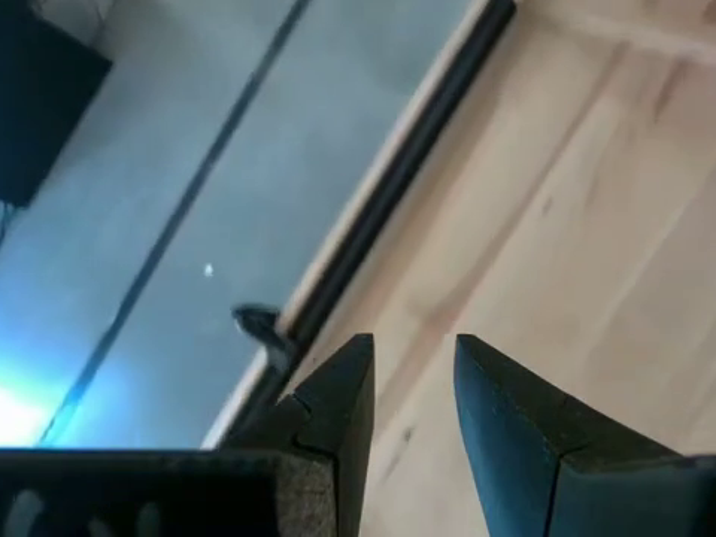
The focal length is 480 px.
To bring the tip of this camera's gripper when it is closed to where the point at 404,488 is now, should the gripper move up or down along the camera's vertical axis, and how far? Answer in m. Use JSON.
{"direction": "down", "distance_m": 0.142}

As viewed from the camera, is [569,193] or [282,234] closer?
[569,193]

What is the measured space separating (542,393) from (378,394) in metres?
0.312

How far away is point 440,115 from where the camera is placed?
0.392 metres

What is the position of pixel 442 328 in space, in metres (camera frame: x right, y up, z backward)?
(0.064, -0.046, -0.362)

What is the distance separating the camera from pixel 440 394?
13.88 inches

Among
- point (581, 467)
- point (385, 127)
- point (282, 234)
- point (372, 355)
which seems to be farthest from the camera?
point (282, 234)

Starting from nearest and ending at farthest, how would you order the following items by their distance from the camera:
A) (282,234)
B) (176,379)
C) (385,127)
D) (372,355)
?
(372,355) → (385,127) → (282,234) → (176,379)

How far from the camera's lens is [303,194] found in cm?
159.6

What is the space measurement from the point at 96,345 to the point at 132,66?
1294 millimetres

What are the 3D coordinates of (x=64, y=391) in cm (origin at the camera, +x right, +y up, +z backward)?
(-122.0, -51.3, -203.7)

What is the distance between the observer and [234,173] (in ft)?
5.869

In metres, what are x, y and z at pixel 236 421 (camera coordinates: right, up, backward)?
(-0.105, -0.132, -0.420)

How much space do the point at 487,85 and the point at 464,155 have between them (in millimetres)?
61

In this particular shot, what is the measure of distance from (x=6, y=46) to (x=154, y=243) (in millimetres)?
1110

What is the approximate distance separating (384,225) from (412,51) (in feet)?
4.179

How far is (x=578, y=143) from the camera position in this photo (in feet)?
1.121

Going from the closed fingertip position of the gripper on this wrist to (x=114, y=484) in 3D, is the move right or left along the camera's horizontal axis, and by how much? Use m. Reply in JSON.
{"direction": "left", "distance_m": 0.032}

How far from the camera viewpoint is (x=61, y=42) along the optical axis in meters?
2.221

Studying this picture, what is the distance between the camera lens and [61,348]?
2108 mm

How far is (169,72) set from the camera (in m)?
2.135

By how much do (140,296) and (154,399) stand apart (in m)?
0.410

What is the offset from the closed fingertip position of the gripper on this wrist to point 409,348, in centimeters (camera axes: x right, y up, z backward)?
(2.6, -4.2, -26.3)

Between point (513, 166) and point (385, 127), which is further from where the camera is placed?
point (385, 127)

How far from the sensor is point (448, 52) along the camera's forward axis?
0.401 meters

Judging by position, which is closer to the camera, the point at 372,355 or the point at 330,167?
the point at 372,355

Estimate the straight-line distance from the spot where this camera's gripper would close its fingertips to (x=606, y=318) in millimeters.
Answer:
249
